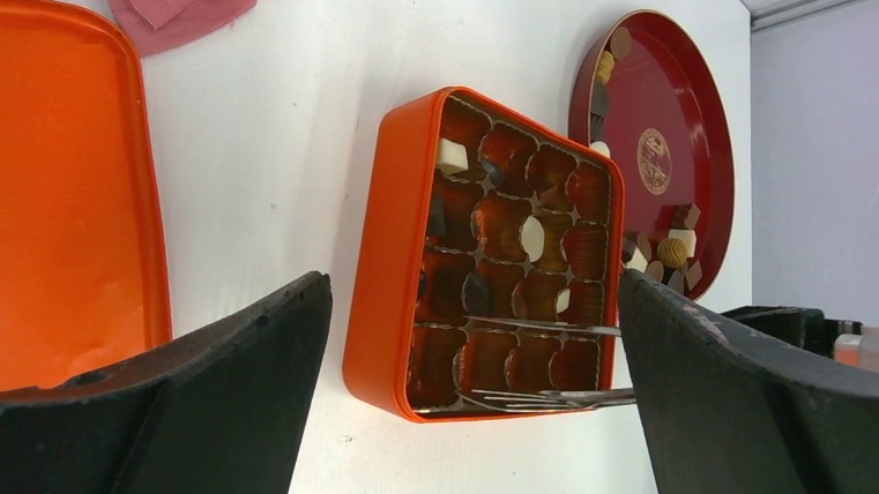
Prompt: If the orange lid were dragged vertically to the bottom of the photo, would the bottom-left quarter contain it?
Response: Yes.

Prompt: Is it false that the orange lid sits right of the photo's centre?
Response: Yes.

